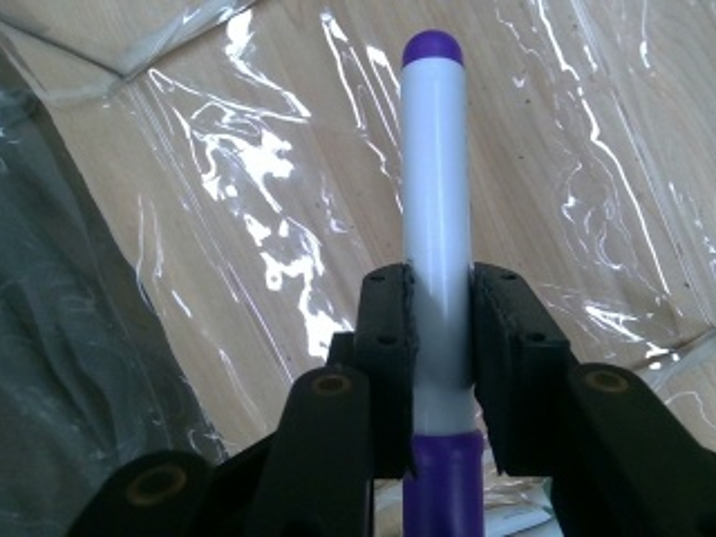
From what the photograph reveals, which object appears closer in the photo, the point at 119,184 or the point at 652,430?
the point at 652,430

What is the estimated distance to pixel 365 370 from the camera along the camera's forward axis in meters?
0.076

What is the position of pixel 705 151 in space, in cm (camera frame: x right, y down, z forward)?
(15.6, -5.3, 20.5)

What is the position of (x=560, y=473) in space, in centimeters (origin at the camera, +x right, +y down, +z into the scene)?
(3.1, 3.1, 7.2)

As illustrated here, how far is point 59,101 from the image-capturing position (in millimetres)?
234

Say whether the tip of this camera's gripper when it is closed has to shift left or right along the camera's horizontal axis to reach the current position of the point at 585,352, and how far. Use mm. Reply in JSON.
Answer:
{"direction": "right", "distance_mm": 90}

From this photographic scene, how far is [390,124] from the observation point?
0.718 ft

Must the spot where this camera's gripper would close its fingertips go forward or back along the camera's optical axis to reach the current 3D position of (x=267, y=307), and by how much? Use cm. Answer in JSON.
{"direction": "forward", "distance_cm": 12.7}

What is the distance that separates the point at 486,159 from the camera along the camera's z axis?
21.6cm

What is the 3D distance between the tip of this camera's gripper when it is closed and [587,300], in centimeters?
14.1

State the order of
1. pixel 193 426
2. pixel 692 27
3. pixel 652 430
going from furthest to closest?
pixel 193 426
pixel 692 27
pixel 652 430

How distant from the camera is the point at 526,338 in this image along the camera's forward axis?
74 mm

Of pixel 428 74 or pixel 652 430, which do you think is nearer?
pixel 652 430

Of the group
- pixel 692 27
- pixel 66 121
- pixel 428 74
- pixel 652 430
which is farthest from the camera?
pixel 66 121

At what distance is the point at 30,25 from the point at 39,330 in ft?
0.472

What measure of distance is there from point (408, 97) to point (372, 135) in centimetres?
10.7

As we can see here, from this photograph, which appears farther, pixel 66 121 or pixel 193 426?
pixel 193 426

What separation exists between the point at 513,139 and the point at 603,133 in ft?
0.131

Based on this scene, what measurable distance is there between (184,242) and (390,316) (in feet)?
0.584

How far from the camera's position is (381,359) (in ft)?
0.247

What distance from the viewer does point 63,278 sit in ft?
0.849

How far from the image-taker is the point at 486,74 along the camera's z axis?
8.31 inches

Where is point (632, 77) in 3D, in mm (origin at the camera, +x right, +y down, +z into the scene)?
(121, -84, 204)

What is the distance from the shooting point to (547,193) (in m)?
0.215

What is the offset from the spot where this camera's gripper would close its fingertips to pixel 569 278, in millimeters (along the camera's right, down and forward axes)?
(81, -2, 108)

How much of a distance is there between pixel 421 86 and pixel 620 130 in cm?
14.3

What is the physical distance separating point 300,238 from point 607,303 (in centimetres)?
14.7
